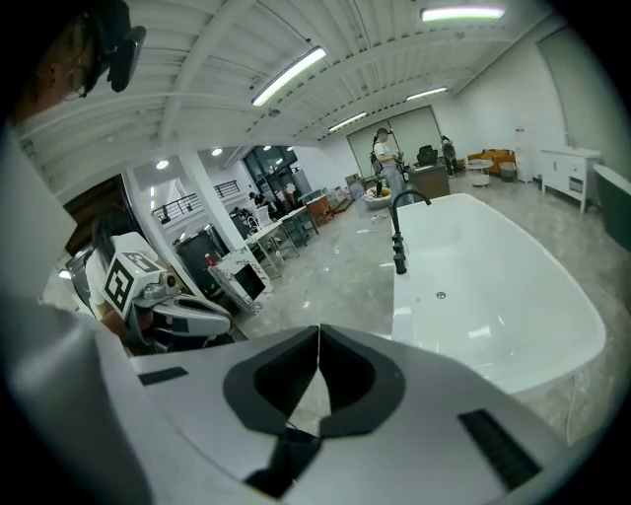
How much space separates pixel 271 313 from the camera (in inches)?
67.23

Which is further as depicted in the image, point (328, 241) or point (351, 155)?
point (351, 155)

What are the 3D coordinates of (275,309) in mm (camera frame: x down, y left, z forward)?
(684, 536, 1745)

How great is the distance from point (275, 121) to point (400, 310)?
412.1 centimetres

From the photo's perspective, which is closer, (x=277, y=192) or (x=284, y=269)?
(x=284, y=269)

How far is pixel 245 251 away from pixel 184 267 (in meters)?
1.274

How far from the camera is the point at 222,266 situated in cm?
155.7

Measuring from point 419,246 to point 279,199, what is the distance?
24.935 ft

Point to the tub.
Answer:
[494, 286]

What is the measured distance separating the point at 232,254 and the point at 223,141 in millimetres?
2349

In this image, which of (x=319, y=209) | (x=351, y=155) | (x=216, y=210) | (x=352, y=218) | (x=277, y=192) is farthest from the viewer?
(x=277, y=192)

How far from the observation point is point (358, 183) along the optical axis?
555.5 cm

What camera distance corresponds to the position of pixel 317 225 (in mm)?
4468

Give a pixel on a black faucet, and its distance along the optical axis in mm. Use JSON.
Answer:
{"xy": [397, 236], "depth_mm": 744}

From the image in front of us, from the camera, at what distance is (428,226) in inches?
46.51

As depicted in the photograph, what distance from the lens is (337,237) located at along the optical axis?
298.8 centimetres

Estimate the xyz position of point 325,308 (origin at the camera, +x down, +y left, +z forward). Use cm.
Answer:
(53.6, -6.9, 142.2)

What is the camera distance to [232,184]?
820.2 cm

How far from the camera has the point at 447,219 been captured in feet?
3.530
